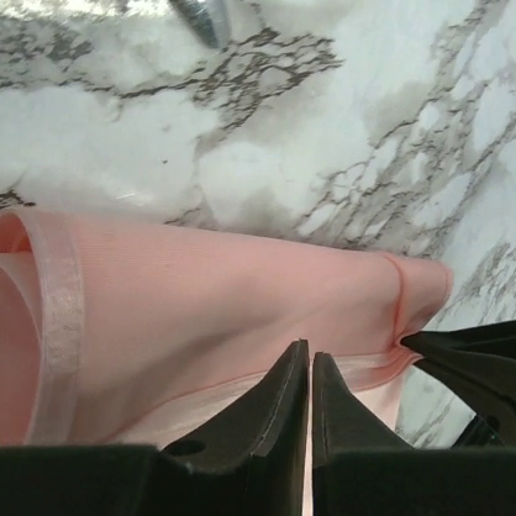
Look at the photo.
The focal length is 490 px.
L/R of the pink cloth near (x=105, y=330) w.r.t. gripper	Left.
